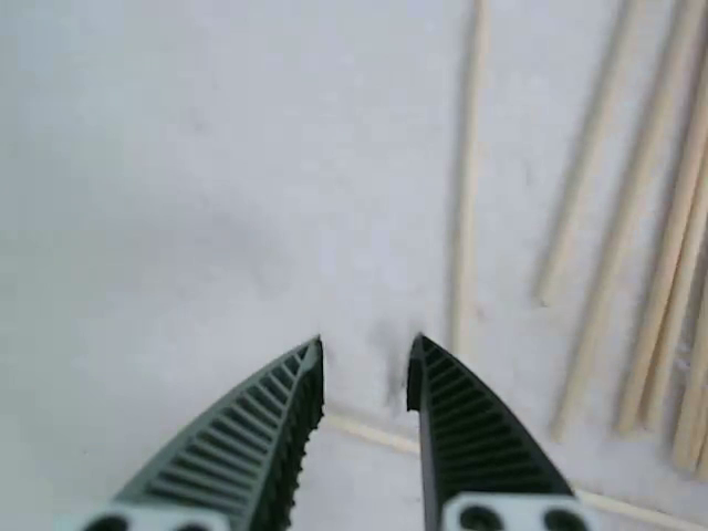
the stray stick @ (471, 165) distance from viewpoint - 7.0 inches
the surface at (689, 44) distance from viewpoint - 6.4 inches
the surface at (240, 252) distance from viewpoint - 7.5 inches
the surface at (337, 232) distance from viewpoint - 7.3 inches
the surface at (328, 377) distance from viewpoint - 7.9 inches
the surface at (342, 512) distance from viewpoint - 8.6 inches
